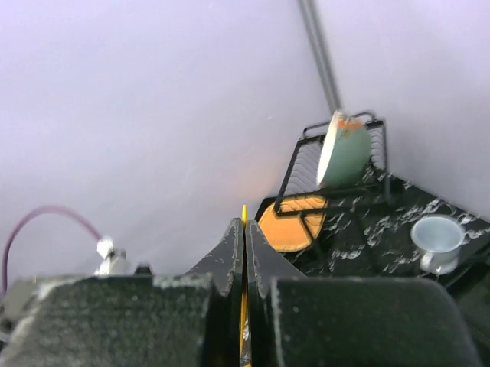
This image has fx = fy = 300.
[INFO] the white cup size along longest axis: 11 cm.
